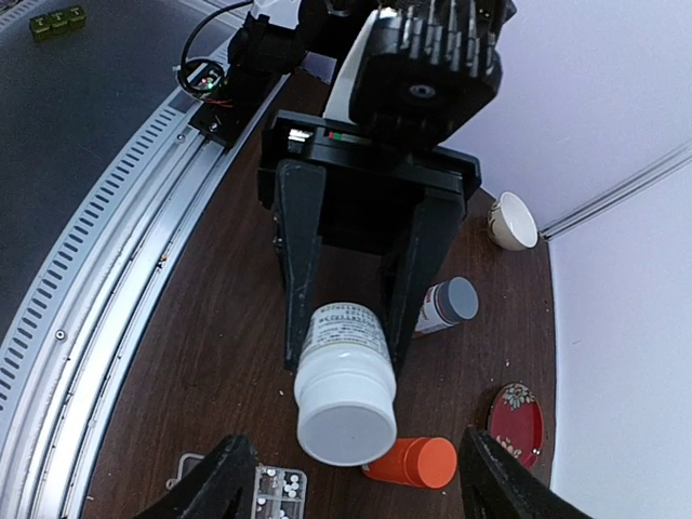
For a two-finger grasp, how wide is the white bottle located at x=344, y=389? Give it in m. 0.032 m.
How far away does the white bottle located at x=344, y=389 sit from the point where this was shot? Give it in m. 0.097 m.
